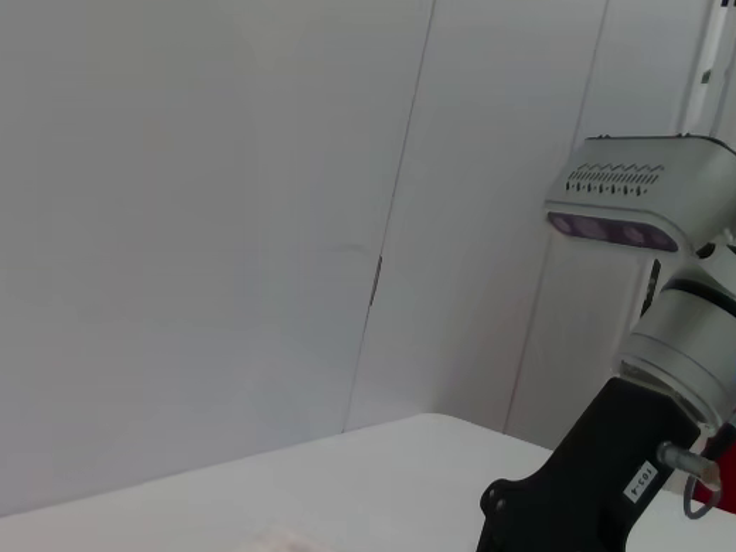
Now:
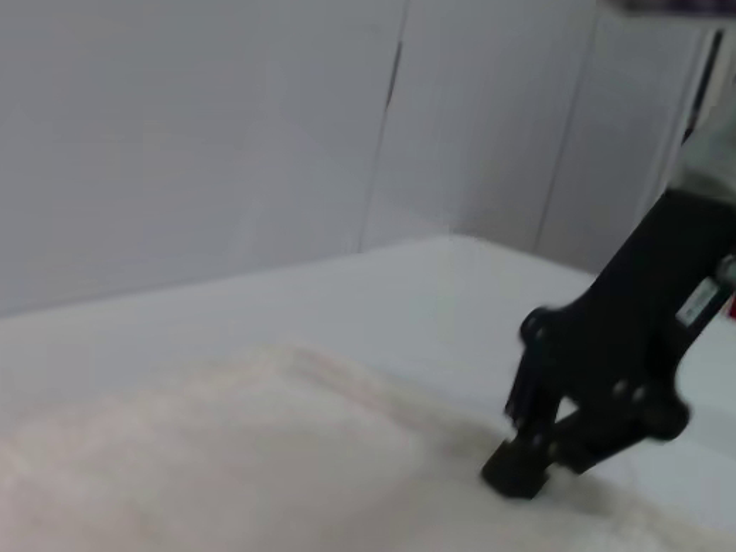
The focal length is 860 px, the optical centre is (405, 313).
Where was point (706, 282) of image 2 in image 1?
[648, 463]
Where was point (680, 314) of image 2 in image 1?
[626, 492]
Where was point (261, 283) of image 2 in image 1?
[249, 465]
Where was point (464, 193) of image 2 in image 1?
[439, 375]
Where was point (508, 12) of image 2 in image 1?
[474, 217]
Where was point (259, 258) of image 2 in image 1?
[249, 441]
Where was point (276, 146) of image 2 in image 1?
[268, 339]
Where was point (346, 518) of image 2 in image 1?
out of view
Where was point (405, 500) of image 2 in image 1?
out of view
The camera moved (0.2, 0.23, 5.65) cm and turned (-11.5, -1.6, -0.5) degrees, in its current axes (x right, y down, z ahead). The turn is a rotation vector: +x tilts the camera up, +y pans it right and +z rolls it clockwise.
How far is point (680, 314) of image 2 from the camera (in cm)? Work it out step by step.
Match in image 1: (626, 492)
Lens distortion: small
With the camera's turn undone = (626, 492) rotated by (11.5, 1.6, 0.5) degrees = (646, 320)
Shift in x = 646 - 680 = -34 px
Pixels from centre = 646 - 405 = 241 px
Depth = (focal length * move right - pixels from centre * move ahead) / shift = (860 * 0.2 - 241 * 5.65) / (-34) = (172 - 1361.65) / (-34) = -1189.65 / (-34) = 35.0 cm
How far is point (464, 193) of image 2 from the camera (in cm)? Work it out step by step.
Match in image 1: (439, 375)
Lens distortion: small
With the camera's turn undone = (439, 375) rotated by (11.5, 1.6, 0.5) degrees = (464, 202)
Shift in y = 202 - 193 = 9 px, too small to triangulate
Estimated depth ~ 84.0 cm
